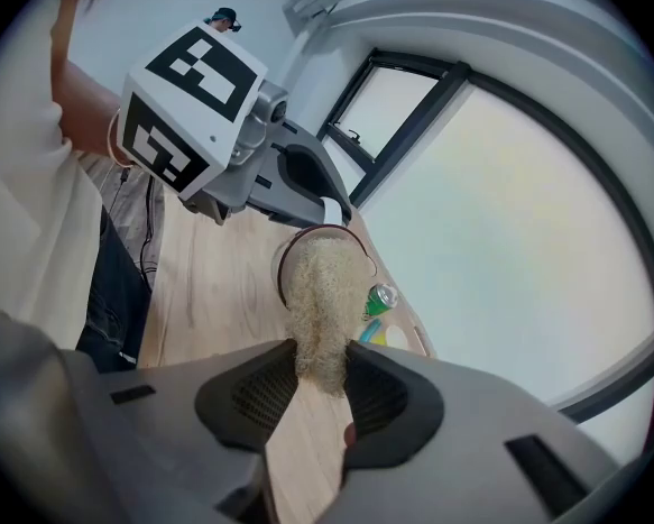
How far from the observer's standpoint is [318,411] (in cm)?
23.5

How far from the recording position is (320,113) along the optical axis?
1321 mm

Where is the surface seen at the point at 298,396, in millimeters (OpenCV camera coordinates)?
(-44, 222, 236)

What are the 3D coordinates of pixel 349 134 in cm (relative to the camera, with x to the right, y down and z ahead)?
(20.3, -109.2, 123.8)

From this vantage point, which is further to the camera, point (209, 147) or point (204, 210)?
point (204, 210)

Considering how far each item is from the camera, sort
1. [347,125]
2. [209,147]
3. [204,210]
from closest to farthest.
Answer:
[209,147]
[204,210]
[347,125]

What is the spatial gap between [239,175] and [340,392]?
0.154 m

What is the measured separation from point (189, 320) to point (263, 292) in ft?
0.462

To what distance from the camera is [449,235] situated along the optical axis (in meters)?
0.760

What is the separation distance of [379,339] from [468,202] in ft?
2.652

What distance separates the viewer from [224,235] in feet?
1.103

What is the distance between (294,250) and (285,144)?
9.0cm

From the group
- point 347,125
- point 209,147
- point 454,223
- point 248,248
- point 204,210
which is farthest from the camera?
point 347,125

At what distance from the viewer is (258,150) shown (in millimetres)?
99

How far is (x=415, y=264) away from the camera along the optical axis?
2.962 ft

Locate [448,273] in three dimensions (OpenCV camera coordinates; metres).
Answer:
(0.612, 0.060, 0.763)

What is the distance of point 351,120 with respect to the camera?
121.2cm

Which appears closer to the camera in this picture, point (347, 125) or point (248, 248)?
point (248, 248)

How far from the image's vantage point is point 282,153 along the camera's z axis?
121 mm

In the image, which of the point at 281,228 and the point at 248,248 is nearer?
the point at 248,248

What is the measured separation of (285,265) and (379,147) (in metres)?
1.282

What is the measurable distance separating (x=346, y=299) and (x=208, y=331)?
9.53 inches

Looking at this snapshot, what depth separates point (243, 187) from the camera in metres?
0.095
